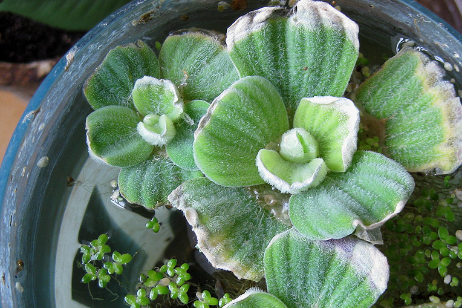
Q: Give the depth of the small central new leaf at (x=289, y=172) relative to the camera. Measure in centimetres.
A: 19.2 cm
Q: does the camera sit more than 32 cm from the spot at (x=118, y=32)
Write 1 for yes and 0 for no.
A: 0
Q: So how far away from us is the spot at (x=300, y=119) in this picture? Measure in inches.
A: 7.7 in
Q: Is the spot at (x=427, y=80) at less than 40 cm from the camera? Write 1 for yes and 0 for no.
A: 1
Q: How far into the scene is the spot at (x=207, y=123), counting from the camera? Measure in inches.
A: 7.3 in
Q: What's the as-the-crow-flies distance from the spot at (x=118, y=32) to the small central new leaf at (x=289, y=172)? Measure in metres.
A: 0.070 m
